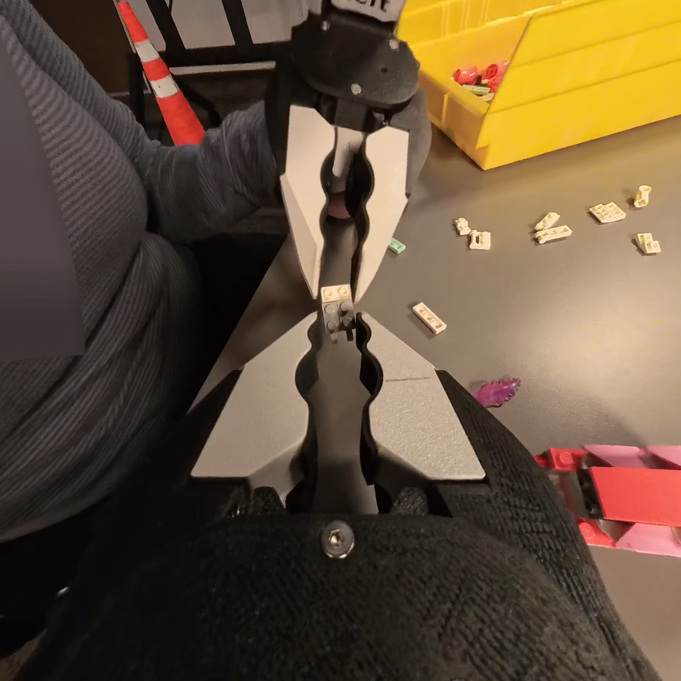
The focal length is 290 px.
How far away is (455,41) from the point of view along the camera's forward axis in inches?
12.98

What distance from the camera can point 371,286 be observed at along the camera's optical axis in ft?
0.701

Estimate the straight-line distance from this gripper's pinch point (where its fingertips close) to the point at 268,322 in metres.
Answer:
0.076

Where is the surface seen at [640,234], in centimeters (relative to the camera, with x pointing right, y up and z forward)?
(20.8, 7.4, 19.9)

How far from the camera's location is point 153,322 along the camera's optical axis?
0.248m

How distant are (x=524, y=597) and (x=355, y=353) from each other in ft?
0.480

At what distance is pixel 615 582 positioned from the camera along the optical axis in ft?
0.373

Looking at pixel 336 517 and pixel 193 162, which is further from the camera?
pixel 193 162

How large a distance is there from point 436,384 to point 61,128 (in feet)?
0.869

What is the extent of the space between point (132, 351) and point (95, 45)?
140.65 inches

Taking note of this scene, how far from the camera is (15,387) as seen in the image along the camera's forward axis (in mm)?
157

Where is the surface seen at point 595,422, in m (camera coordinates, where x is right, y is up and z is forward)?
(0.129, -0.042, 0.145)

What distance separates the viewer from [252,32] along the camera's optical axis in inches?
88.32

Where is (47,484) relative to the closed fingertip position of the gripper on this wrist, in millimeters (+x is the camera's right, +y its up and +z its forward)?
(-204, -114, 46)

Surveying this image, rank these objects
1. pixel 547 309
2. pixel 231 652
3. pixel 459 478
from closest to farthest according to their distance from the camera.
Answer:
pixel 231 652 → pixel 459 478 → pixel 547 309

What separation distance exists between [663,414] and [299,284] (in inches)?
8.84

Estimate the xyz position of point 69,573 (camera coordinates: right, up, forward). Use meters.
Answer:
(-0.245, -0.211, 0.259)

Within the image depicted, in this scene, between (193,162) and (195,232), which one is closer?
(193,162)

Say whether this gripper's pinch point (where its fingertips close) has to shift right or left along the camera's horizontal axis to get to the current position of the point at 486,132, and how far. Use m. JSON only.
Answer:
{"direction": "right", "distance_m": 0.119}

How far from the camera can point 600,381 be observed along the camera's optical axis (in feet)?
0.509

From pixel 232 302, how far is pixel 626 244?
1.156 feet

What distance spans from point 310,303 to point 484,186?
19.3 cm

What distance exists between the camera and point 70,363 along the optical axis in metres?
0.184

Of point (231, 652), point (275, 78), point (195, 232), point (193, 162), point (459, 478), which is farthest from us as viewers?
point (195, 232)

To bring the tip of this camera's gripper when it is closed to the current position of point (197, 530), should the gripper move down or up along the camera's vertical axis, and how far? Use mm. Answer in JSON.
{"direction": "down", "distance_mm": 50}

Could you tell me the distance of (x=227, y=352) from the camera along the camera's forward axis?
19.9 cm
